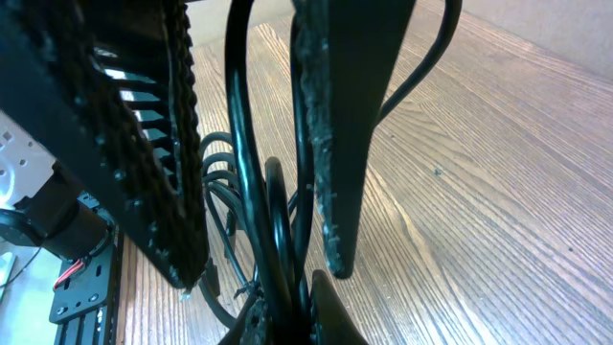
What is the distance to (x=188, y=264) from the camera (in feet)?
0.240

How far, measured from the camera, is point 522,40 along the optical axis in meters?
0.555

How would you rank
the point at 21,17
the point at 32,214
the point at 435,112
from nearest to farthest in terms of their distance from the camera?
the point at 21,17 < the point at 32,214 < the point at 435,112

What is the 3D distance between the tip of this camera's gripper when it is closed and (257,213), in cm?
3.4

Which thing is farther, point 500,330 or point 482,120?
point 482,120

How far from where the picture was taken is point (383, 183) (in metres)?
0.415

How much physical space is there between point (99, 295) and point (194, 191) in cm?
38.2

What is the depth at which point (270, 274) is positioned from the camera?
74 millimetres

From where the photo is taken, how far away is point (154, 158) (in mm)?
65

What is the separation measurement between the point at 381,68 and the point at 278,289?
5.5cm

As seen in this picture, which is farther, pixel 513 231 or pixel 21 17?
pixel 513 231

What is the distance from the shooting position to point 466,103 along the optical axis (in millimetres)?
480

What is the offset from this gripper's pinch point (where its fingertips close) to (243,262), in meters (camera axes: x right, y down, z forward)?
(-0.074, 0.077, 0.288)

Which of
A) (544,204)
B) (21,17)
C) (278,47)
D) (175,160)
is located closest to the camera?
(21,17)

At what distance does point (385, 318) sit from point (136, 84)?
1.014ft

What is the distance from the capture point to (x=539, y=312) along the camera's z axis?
0.935ft

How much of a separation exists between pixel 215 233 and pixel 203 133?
22.6 centimetres

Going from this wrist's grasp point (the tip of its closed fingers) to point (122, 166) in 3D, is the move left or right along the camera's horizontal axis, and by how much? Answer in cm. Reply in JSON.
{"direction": "left", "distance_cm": 3.2}

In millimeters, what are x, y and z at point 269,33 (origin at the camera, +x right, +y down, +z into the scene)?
(-88, -353, 795)

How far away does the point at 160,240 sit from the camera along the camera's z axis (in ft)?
0.208

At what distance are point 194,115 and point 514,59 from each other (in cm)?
60.6

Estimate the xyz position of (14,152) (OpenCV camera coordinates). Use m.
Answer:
(-0.253, -0.016, 0.269)

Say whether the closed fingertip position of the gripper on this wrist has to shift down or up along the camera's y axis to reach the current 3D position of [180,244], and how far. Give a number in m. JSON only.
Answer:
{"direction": "up", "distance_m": 0.018}

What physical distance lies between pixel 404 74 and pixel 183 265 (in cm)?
57.1

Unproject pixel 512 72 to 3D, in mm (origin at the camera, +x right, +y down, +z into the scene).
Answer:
(342, -162, 505)

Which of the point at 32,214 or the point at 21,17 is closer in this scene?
the point at 21,17

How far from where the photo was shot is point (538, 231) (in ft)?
1.090
